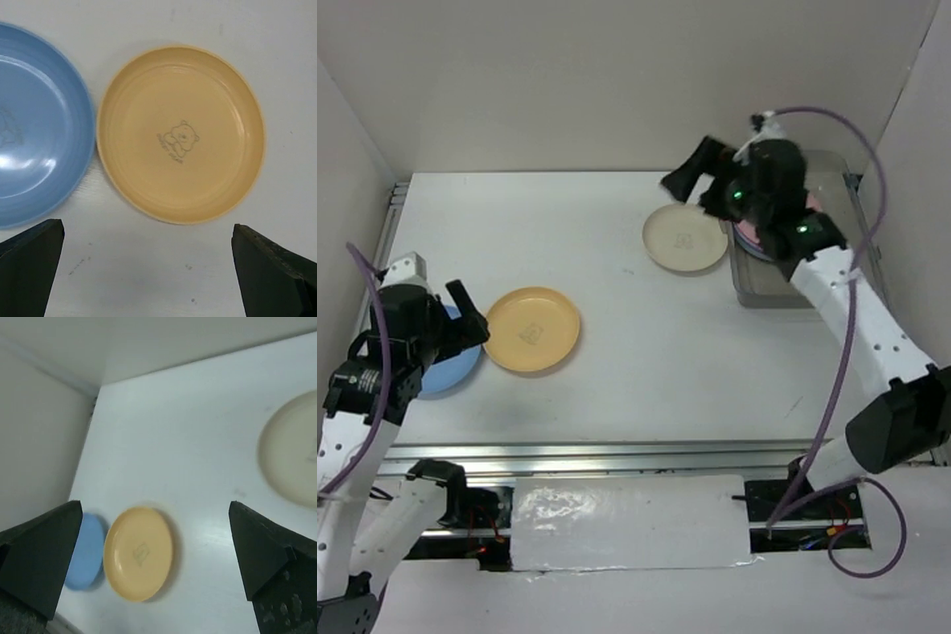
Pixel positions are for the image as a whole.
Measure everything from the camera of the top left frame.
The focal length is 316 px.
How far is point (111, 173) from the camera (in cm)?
32.6
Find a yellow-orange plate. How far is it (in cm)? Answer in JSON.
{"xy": [181, 133], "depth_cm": 36.7}
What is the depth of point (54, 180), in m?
0.323
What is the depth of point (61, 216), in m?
0.332
